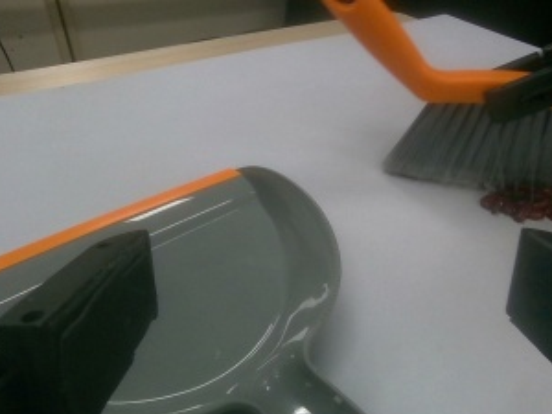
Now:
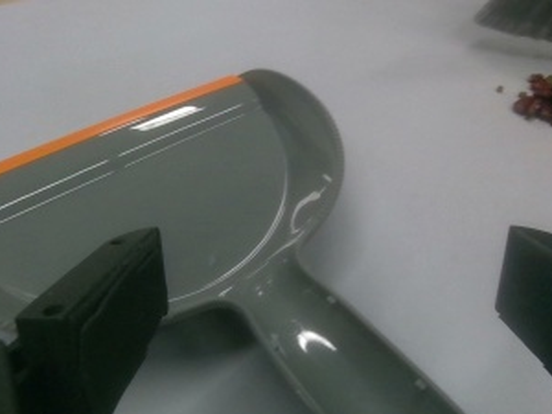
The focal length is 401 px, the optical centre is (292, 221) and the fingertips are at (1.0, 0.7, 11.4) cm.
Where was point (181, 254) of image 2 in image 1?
[187, 347]
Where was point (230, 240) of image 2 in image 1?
[234, 332]
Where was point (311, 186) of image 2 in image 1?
[310, 291]
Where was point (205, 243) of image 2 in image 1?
[210, 335]
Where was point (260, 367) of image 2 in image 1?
out of view
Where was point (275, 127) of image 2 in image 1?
[272, 221]
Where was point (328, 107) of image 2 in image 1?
[318, 202]
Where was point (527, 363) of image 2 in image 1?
out of view
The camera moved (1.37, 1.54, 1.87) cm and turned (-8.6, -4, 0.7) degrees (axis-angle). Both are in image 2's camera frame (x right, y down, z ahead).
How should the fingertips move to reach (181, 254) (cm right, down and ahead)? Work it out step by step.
In image 1: (187, 347)
Lens distortion: small
Corrected for the turn = (187, 347) rotated by (8.6, 4, -0.7) degrees = (221, 283)
Disparity in x = 221 - 181 = 40 px
Pixels from centre = 221 - 292 = -71 px
Depth = (focal length * move right - pixels from centre * move ahead) / disparity = (401 * 1.37 - (-71) * 1.87) / 40 = (549.37 - (-132.77)) / 40 = 682.14 / 40 = 17.1 cm
Right of the camera = (x - centre x) * depth / focal length = (181 - 292) * 17.1 / 401 = -4.7 cm
Down from the camera = (y - centre y) * depth / focal length = (254 - 221) * 17.1 / 401 = 1.4 cm
From the fingertips = (right, down, depth) - fingertips = (-4.7, 1.4, 17.1) - (1.0, 0.7, 11.4) = (-5.7, 0.7, 5.7) cm
Between the fingers? no
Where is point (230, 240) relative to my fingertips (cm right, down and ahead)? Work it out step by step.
In image 1: (234, 332)
Lens distortion: small
Corrected for the turn = (234, 332) rotated by (8.6, 4, -0.7) degrees = (265, 269)
Disparity in x = 265 - 230 = 35 px
Pixels from centre = 265 - 292 = -27 px
Depth = (focal length * move right - pixels from centre * move ahead) / disparity = (401 * 1.37 - (-27) * 1.87) / 35 = (549.37 - (-50.49)) / 35 = 599.86 / 35 = 17.1 cm
Right of the camera = (x - centre x) * depth / focal length = (230 - 292) * 17.1 / 401 = -2.6 cm
Down from the camera = (y - centre y) * depth / focal length = (240 - 221) * 17.1 / 401 = 0.8 cm
From the fingertips = (right, down, depth) - fingertips = (-2.6, 0.8, 17.1) - (1.0, 0.7, 11.4) = (-3.6, 0.1, 5.7) cm
Between the fingers? no
